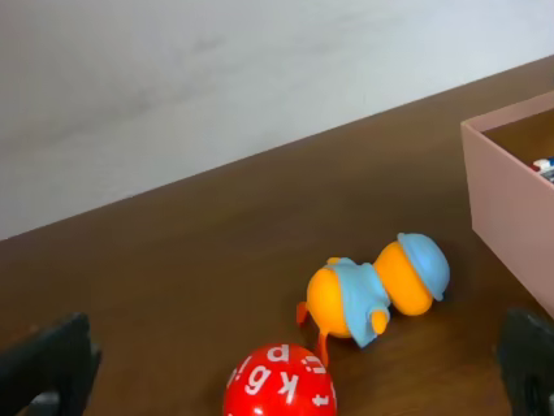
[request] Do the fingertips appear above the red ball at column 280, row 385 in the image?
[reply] Yes.
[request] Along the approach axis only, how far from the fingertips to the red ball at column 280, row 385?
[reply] Around 7.5cm to go.
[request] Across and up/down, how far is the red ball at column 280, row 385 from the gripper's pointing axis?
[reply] You'd move 1.0cm left and 11.3cm down.
